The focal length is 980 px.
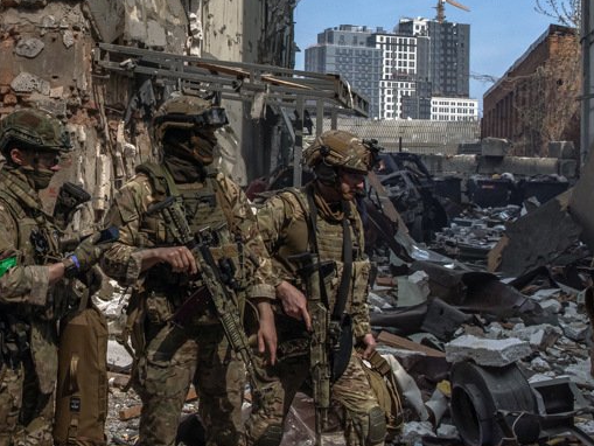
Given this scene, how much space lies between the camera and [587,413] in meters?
7.46

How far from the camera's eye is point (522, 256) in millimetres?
12627

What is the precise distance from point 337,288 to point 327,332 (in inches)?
8.7

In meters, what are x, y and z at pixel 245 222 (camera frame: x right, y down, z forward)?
(-0.24, 0.00, 4.59)

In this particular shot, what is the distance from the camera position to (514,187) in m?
24.6

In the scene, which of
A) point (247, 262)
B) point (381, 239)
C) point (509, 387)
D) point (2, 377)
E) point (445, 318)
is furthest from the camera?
point (381, 239)

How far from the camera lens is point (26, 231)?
3.87m

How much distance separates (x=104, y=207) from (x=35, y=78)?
1.44m

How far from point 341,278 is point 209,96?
27.1 ft

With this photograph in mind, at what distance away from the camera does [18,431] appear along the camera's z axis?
12.8 feet

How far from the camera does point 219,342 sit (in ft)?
14.5

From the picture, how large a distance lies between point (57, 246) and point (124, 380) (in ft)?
12.4

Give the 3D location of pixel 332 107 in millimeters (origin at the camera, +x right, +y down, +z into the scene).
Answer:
(358, -1229, 10657)

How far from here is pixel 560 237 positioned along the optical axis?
12.2m

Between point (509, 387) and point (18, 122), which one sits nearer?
point (18, 122)

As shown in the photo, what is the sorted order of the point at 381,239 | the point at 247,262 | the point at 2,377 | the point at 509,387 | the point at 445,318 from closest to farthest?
the point at 2,377 < the point at 247,262 < the point at 509,387 < the point at 445,318 < the point at 381,239

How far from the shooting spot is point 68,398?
4.08 metres

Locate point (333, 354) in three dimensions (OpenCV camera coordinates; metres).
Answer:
(0.16, 0.63, 4.81)

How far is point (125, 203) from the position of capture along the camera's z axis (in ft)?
14.0

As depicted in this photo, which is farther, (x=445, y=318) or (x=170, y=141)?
(x=445, y=318)

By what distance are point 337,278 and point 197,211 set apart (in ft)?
2.88

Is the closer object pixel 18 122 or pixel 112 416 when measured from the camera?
pixel 18 122

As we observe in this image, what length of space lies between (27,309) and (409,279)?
7.83 m
